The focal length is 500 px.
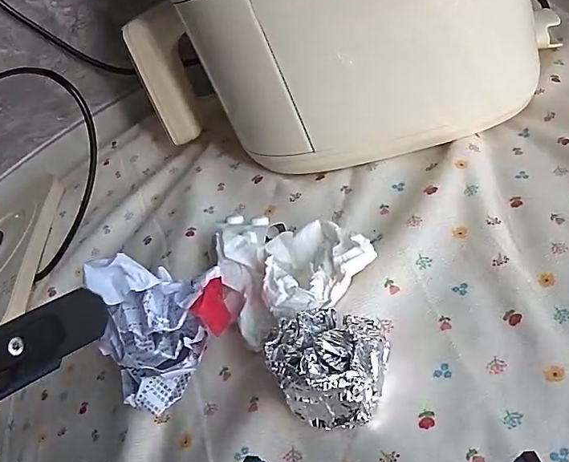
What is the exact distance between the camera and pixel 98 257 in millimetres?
358

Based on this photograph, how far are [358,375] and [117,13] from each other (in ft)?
1.424

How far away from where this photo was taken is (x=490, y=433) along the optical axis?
15.4 centimetres

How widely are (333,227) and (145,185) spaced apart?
0.692 ft

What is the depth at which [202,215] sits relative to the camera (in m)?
0.322

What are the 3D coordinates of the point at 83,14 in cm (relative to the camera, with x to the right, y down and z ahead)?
(-20.8, -22.3, 43.5)

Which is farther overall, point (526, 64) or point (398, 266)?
point (526, 64)

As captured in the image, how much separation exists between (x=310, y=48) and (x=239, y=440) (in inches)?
7.47

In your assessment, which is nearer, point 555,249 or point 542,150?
point 555,249

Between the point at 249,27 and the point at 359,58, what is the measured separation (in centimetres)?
5.8

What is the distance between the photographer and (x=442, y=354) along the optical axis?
187 mm

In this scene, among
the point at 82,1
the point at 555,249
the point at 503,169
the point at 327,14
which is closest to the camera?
the point at 555,249

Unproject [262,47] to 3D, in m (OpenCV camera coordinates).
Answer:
(-0.015, -0.096, 0.246)

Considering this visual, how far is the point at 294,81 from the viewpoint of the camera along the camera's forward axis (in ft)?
0.841

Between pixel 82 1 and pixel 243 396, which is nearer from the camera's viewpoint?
pixel 243 396

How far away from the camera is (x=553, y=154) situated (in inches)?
9.67

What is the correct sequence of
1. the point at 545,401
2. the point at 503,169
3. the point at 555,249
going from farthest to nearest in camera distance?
the point at 503,169 > the point at 555,249 > the point at 545,401

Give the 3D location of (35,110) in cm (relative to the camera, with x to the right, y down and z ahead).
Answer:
(-27.7, -14.3, 48.7)

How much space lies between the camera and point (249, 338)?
0.221 meters

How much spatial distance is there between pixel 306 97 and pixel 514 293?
0.149m

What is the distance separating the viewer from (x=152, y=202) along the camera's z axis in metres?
0.378

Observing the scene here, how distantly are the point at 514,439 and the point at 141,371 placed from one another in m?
0.163

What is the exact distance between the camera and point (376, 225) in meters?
0.257
